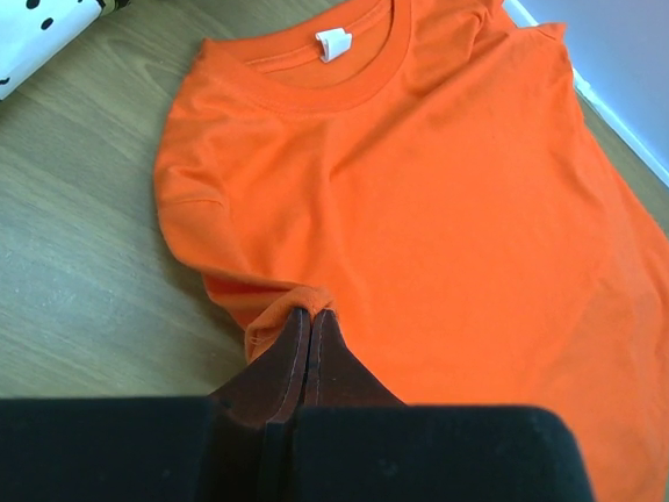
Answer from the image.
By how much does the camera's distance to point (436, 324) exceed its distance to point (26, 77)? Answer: 12.6 centimeters
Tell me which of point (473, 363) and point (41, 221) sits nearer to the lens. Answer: point (41, 221)
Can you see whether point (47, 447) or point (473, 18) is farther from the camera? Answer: point (473, 18)
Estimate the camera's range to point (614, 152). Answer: 55.1 centimeters
